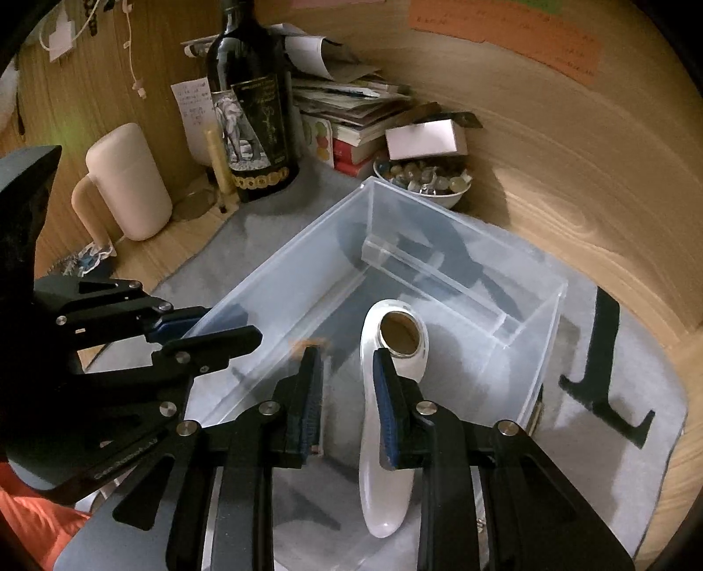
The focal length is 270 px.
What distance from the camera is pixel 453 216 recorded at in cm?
16.8

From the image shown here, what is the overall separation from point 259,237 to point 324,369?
0.150m

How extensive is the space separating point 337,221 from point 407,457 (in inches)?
5.98

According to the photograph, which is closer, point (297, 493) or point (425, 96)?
point (297, 493)

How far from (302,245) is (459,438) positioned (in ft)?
0.441

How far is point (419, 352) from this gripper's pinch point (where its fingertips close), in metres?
0.050

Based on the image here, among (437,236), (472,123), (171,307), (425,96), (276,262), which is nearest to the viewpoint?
(171,307)

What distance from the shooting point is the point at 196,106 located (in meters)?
0.260

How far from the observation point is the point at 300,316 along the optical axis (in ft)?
0.685

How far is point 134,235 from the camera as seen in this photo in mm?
275

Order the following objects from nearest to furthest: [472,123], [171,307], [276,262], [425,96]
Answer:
[171,307]
[276,262]
[472,123]
[425,96]

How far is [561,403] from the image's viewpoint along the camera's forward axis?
15.7 centimetres

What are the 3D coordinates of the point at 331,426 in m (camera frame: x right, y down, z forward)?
(-0.009, 0.089, 0.164)

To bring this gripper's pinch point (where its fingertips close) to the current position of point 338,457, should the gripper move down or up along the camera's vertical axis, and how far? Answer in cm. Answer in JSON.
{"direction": "down", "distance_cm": 7.0}

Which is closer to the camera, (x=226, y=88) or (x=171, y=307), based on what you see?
(x=171, y=307)

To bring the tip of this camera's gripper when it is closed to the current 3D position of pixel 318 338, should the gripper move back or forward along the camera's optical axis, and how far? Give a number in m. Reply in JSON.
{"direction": "forward", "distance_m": 0.072}

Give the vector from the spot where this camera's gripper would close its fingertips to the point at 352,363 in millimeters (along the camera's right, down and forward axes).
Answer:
(4, 14, 60)

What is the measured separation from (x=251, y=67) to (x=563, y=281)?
28.5 centimetres

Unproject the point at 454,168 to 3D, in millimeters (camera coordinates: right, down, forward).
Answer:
(118, -133, 254)

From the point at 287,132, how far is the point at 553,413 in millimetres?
347

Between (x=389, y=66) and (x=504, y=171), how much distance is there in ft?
0.618

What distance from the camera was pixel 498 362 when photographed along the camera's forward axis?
18.4 cm

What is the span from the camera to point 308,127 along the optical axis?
0.255 meters

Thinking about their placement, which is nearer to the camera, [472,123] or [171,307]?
[171,307]

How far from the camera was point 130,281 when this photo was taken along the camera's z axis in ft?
0.399

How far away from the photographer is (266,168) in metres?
0.236

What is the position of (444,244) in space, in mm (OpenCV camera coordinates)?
(73, -34, 189)
